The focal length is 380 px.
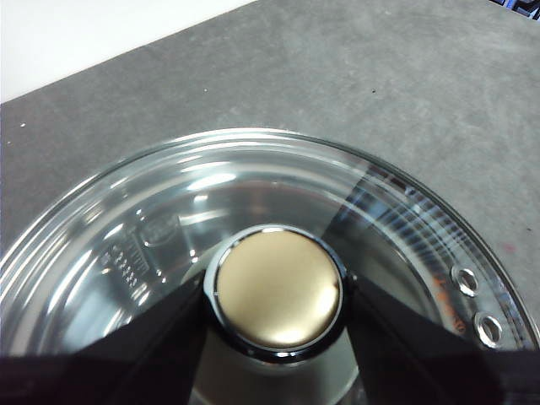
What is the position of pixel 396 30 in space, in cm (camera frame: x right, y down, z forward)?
(18.9, -27.0, 60.3)

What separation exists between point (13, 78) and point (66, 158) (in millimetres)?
161

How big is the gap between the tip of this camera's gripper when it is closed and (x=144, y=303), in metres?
0.095

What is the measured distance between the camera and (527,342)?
15.4 cm

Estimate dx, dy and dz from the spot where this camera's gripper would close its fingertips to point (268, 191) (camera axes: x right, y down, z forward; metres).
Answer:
(-0.004, -0.033, 0.087)

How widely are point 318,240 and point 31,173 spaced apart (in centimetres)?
40.9

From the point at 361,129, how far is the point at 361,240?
0.291 metres

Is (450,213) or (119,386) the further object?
(450,213)

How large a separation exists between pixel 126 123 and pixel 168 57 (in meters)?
0.139

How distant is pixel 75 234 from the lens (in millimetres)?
175

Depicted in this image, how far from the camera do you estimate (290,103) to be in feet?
1.613

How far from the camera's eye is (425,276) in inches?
7.27

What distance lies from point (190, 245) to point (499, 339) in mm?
152

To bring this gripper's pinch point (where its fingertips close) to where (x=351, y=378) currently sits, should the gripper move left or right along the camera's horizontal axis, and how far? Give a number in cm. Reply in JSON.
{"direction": "right", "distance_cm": 2.5}

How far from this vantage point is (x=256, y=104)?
19.19 inches

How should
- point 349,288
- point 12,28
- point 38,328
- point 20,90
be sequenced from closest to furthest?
point 349,288 → point 38,328 → point 12,28 → point 20,90

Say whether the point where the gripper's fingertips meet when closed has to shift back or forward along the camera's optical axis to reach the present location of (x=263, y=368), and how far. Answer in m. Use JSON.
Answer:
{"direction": "back", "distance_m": 0.019}

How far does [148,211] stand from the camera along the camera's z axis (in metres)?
0.196

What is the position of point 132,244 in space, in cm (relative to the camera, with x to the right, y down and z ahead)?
(-7.2, 2.1, 19.2)

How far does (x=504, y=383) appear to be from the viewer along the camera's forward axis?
5.4cm

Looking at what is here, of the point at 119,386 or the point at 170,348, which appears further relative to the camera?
the point at 170,348

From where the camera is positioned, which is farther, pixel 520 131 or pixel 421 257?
pixel 520 131

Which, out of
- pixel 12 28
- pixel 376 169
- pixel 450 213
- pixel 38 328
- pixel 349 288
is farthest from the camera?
pixel 12 28

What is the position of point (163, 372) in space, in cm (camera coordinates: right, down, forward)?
(-2.7, 4.1, 9.2)

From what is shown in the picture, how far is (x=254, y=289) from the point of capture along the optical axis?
110 millimetres

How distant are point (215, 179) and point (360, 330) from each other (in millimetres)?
126

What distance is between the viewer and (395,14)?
632 millimetres
